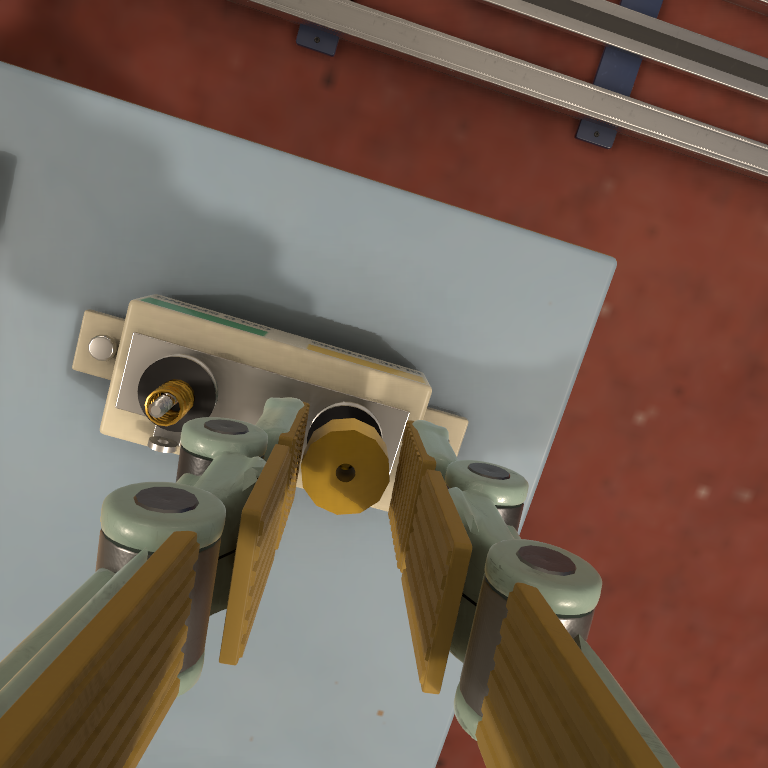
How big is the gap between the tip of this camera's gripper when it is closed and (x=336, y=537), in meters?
0.099

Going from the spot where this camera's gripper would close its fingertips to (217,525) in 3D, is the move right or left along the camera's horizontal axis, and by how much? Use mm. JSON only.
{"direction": "left", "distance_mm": 19}

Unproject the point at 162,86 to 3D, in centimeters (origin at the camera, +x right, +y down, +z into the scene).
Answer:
(-33.2, -44.6, 104.1)

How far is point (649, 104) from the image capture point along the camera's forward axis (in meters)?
1.037

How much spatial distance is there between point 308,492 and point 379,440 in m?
0.027

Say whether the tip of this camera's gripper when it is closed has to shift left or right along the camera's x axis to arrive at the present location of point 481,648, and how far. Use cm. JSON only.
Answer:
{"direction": "right", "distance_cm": 2.8}

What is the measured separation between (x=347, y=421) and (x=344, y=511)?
27 mm

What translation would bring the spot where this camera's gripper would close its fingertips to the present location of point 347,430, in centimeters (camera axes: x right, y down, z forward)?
(-0.1, -1.5, 0.7)

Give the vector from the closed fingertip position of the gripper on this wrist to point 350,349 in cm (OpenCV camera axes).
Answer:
(-0.3, -4.2, 7.6)

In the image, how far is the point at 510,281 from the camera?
27.1 centimetres

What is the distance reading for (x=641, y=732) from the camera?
84mm

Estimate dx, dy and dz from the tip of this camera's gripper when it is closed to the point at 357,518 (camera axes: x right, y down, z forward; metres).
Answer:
(-0.001, 0.027, 0.090)

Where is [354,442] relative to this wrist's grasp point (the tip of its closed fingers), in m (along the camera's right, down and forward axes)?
(0.001, -0.011, 0.008)

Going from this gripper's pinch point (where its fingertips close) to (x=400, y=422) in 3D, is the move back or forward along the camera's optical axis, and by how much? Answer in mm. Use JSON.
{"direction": "forward", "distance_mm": 50}

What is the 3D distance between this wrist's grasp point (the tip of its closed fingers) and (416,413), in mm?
59

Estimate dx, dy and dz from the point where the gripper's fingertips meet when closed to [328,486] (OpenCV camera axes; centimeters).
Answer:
(-0.7, 0.2, 1.0)

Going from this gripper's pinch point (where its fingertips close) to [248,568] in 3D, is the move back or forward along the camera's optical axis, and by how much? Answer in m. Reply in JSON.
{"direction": "back", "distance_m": 0.069}

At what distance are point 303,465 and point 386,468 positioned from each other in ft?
0.081

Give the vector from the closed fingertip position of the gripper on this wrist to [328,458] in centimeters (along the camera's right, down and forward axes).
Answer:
(-0.6, -0.7, 0.8)

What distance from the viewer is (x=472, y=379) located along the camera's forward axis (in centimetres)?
27.9
